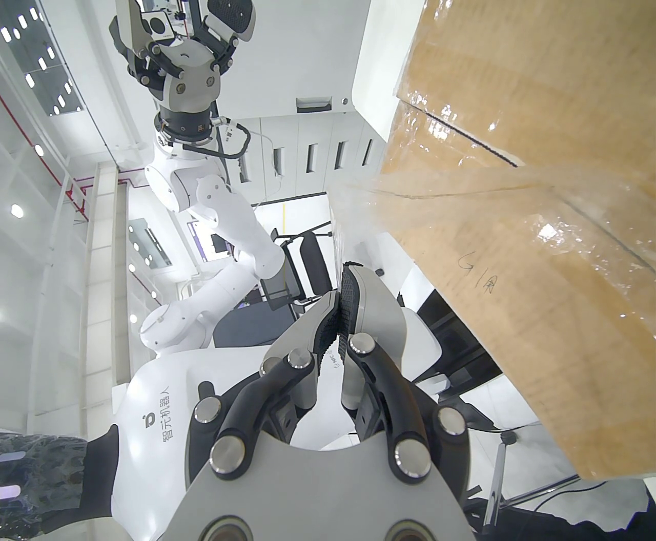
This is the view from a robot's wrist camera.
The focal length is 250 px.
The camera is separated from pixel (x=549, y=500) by 74.1 cm.
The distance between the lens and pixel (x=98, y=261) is 444.8 cm.
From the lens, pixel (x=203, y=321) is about 57.7 cm away.
